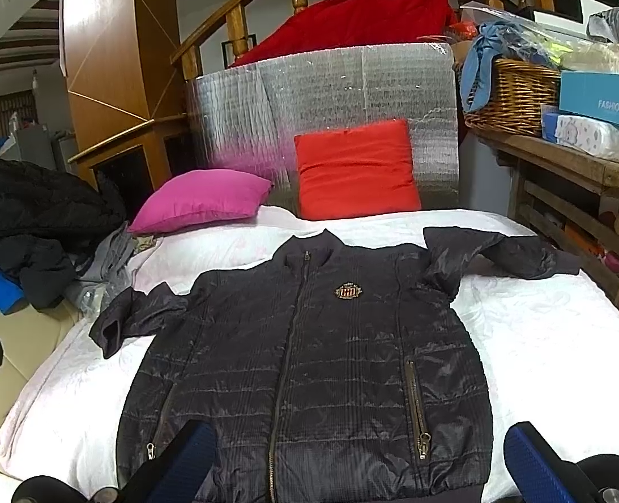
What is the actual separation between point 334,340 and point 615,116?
67.6 cm

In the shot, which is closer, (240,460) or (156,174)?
(240,460)

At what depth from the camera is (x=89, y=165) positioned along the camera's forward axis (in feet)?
3.806

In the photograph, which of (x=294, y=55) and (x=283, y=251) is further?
(x=294, y=55)

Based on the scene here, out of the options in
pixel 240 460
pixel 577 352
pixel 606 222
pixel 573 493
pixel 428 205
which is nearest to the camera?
pixel 573 493

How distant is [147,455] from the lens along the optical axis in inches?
14.25

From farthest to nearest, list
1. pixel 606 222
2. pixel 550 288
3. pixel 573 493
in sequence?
pixel 606 222
pixel 550 288
pixel 573 493

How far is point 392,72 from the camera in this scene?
112.6 centimetres

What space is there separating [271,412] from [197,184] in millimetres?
790

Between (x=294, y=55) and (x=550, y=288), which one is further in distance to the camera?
(x=294, y=55)

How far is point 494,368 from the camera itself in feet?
1.314

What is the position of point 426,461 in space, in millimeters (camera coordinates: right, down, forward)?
(119, 215, 297)

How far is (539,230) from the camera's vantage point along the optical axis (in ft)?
3.609

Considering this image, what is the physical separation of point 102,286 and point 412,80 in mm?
1194

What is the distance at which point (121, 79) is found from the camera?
1041mm

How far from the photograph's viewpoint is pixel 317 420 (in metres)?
0.362

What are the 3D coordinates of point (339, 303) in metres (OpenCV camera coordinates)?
(0.050, 0.087, 0.580)

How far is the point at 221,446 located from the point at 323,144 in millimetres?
1073

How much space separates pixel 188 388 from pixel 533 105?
0.990 meters

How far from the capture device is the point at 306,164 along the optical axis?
123.1 cm

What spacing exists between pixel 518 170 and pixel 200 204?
114.1 cm

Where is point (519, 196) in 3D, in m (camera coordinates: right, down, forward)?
(0.815, -0.255, 1.193)

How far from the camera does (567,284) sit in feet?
1.792
